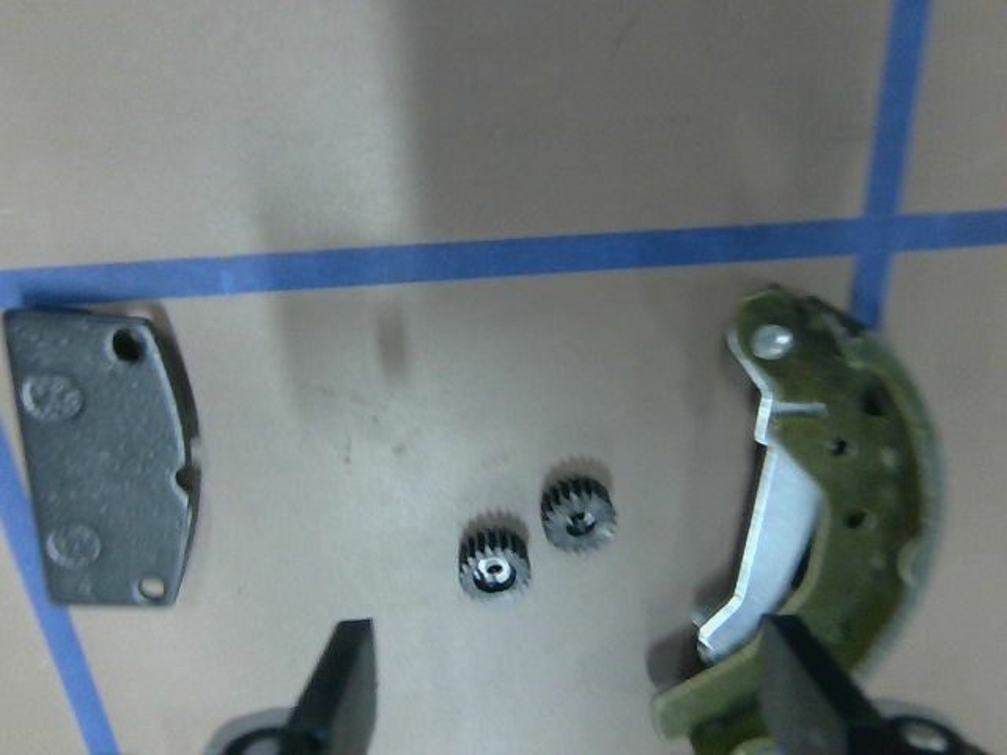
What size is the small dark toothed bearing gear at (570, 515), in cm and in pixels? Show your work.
Physical span ~ 2.2 cm
Endpoints: (542, 522), (613, 505)
Apparent span = sqrt((613 - 542)**2 + (522 - 505)**2) = 73 px
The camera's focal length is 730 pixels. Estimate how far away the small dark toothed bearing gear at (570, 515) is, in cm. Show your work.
Depth = focal length * physical span / apparent span = 730 * 2.2 / 73 = 22.0 cm
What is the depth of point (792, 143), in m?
0.193
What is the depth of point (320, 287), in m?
0.196
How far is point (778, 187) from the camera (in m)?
0.197
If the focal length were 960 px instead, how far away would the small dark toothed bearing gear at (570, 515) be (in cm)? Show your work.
Depth = focal length * physical span / apparent span = 960 * 2.2 / 73 = 28.9 cm
